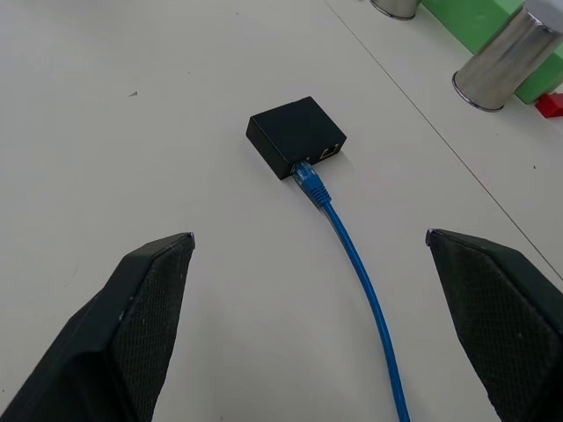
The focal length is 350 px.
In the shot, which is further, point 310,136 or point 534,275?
point 310,136

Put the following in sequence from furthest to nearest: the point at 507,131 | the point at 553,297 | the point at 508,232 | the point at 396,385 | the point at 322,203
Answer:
the point at 507,131 > the point at 508,232 > the point at 322,203 > the point at 396,385 > the point at 553,297

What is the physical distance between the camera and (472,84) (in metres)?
0.34

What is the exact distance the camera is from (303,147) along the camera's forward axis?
0.22m

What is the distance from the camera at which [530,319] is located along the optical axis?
62mm

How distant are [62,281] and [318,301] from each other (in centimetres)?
12.8

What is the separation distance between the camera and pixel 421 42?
0.38m

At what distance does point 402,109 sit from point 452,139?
0.174ft

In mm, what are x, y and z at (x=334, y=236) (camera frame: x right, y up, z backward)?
(36, -16, -217)

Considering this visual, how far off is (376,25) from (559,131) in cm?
22.8

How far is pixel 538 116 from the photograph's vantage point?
0.37 m

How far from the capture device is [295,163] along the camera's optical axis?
215 millimetres

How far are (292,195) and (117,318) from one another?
0.17m

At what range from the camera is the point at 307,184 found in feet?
0.70

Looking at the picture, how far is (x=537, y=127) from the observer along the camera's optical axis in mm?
361

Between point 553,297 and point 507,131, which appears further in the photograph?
point 507,131

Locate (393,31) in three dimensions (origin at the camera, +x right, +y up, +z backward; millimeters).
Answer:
(129, 198, -379)

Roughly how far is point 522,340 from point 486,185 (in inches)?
10.59

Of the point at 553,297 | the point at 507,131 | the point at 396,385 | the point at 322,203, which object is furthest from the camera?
the point at 507,131

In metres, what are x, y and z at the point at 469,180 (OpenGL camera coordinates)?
(0.162, 0.025, -0.291)

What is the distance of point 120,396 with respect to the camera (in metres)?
0.06

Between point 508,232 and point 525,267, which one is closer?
point 525,267
